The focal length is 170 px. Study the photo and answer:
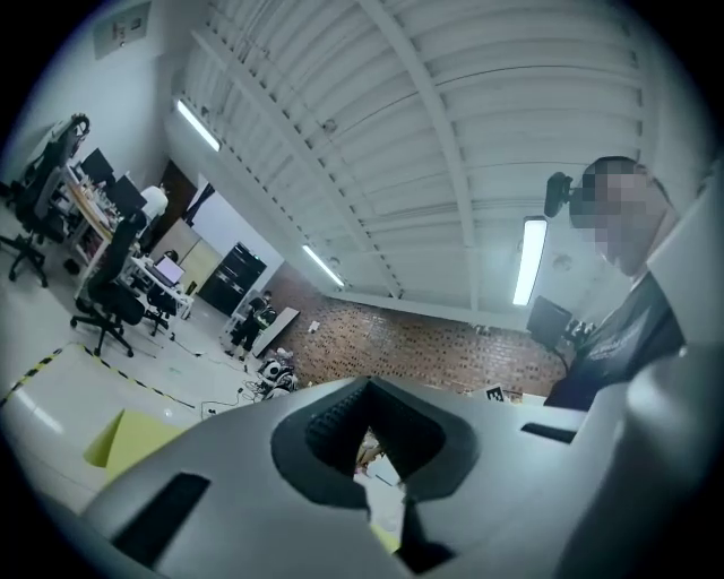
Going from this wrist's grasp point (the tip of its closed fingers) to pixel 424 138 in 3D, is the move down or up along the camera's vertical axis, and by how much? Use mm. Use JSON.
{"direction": "up", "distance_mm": 1385}

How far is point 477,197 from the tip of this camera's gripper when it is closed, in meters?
1.913

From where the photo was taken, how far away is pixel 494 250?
171.4cm

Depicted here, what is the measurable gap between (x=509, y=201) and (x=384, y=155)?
51.18 inches

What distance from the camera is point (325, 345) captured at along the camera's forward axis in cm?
362.1

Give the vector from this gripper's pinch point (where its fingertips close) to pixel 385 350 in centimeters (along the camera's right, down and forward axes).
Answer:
(33.4, 98.0, 277.8)

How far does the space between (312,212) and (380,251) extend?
134.1 centimetres

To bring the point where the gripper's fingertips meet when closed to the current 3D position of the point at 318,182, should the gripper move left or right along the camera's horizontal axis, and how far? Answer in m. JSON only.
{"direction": "left", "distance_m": 0.585}

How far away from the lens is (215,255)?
401.1cm

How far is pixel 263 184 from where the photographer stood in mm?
2556

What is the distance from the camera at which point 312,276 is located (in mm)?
4280

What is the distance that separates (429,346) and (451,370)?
1.679 feet

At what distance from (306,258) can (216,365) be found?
282.2 centimetres

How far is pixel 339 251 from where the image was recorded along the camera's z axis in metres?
3.339

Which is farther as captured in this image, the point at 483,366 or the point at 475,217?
the point at 483,366

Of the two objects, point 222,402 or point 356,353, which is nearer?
point 222,402

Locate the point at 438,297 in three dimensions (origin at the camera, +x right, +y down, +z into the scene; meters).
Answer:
(1.332, 0.127, 2.993)

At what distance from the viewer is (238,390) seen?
1819 millimetres

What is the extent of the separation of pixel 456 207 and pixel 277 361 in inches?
169.94

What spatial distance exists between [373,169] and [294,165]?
1.209 meters

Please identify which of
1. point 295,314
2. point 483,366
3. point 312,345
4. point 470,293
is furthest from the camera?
point 295,314

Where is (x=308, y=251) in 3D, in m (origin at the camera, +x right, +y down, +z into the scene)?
(-1.044, -0.721, 2.984)

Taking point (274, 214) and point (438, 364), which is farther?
point (274, 214)

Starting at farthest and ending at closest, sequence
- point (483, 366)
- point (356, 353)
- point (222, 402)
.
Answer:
1. point (356, 353)
2. point (483, 366)
3. point (222, 402)

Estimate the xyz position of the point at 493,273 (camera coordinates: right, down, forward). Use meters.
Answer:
(1.715, -0.242, 1.975)

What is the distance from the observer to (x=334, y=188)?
2.014 m

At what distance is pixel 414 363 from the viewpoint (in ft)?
8.172
